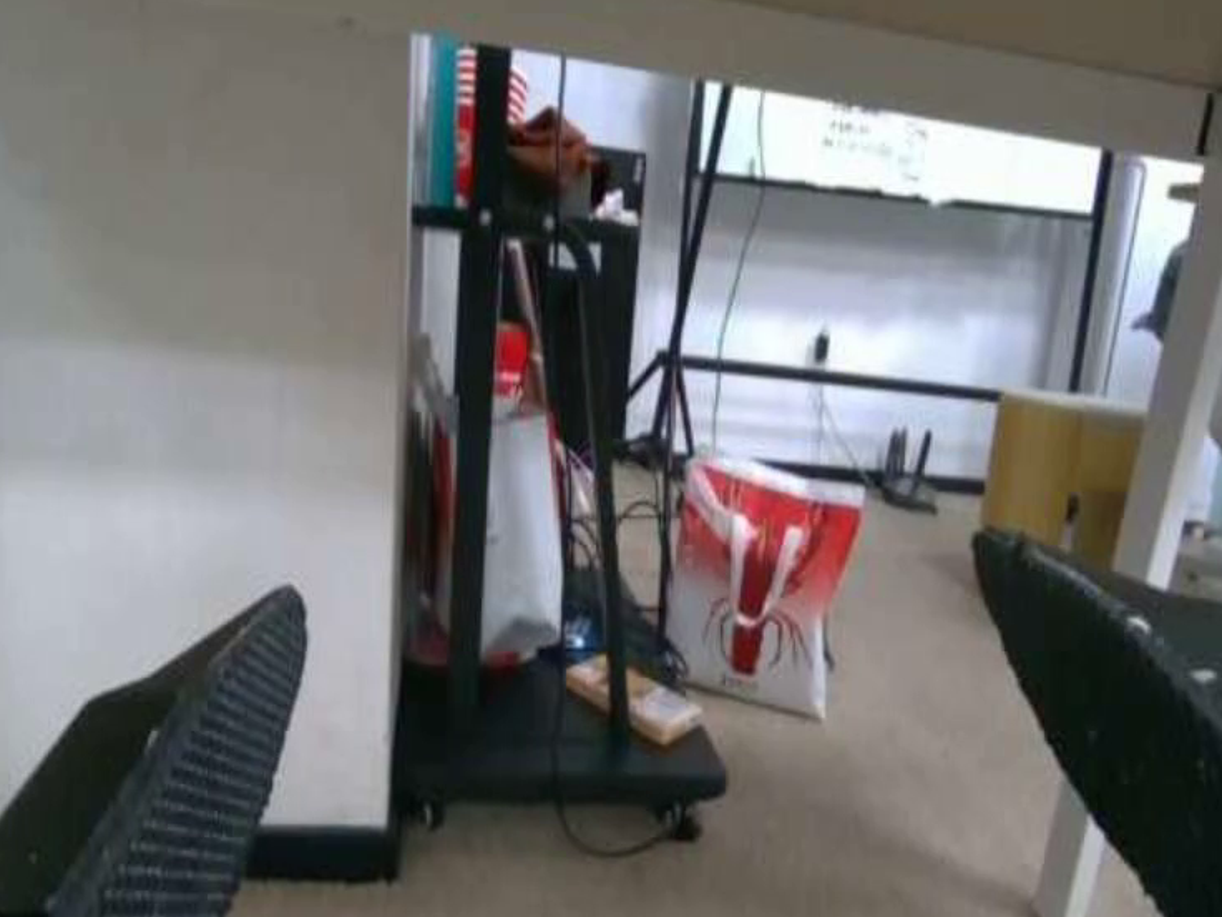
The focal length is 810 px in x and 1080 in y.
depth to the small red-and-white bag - 1327 millimetres
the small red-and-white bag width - 266 millimetres
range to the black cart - 999 millimetres
